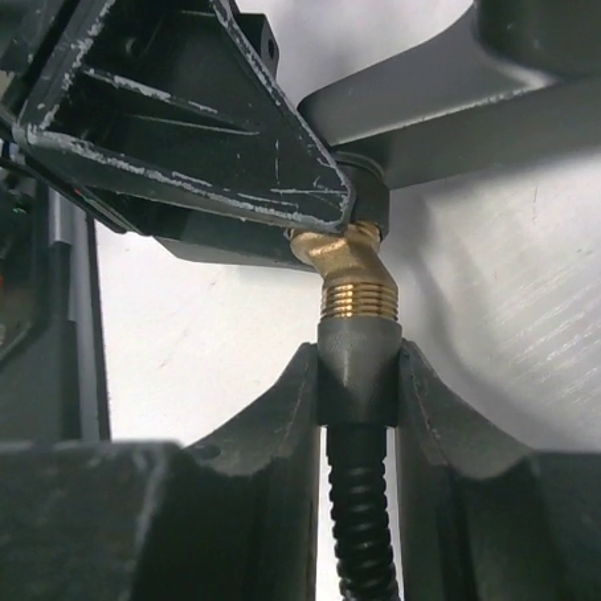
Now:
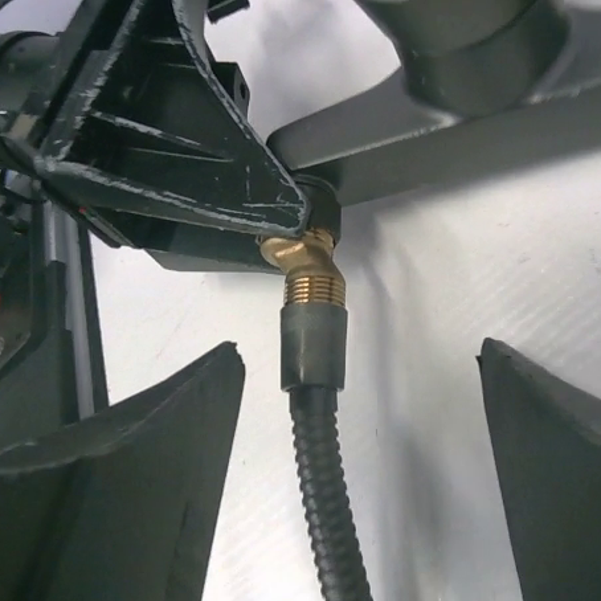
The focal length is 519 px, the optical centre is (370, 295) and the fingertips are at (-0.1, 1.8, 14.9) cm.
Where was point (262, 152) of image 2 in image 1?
[295, 123]
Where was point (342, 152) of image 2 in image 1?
[394, 124]
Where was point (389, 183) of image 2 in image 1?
[452, 161]
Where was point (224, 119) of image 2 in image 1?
[248, 81]
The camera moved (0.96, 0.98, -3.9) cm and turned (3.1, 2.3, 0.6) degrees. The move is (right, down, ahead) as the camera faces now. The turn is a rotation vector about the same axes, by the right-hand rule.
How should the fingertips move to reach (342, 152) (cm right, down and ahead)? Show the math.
Match in image 1: (394, 124)
Lens distortion: small
Corrected for the turn = (394, 124) rotated by (-3.1, -2.3, -0.6) degrees = (371, 155)
Shift in x = 371 - 342 = 29 px
Pixels from centre = 371 - 370 = 1 px
Depth = (focal length · move right - pixels from centre · move ahead) / shift = (519 · 0.96 - 1 · (-3.9)) / 29 = (498.24 - (-3.9)) / 29 = 502.14 / 29 = 17.3 cm
Right of the camera = (x - centre x) · depth / focal length = (342 - 370) · 17.3 / 519 = -0.9 cm
Down from the camera = (y - centre y) · depth / focal length = (152 - 295) · 17.3 / 519 = -4.8 cm
Offset = (right, down, depth) - fingertips = (-0.9, -4.8, 17.3) - (-0.1, 1.8, 14.9) = (-0.8, -6.6, 2.4) cm
Between the fingers? no
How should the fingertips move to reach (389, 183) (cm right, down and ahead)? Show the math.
Match in image 1: (452, 161)
Lens distortion: small
Corrected for the turn = (452, 161) rotated by (-3.1, -2.3, -0.6) degrees = (429, 190)
Shift in x = 429 - 389 = 40 px
Pixels from centre = 429 - 370 = 59 px
Depth = (focal length · move right - pixels from centre · move ahead) / shift = (519 · 0.96 - 59 · (-3.9)) / 40 = (498.24 - (-230.1)) / 40 = 728.34 / 40 = 18.2 cm
Right of the camera = (x - centre x) · depth / focal length = (389 - 370) · 18.2 / 519 = 0.7 cm
Down from the camera = (y - centre y) · depth / focal length = (183 - 295) · 18.2 / 519 = -3.9 cm
Offset = (right, down, depth) - fingertips = (0.7, -3.9, 18.2) - (-0.1, 1.8, 14.9) = (0.8, -5.7, 3.3) cm
Between the fingers? no
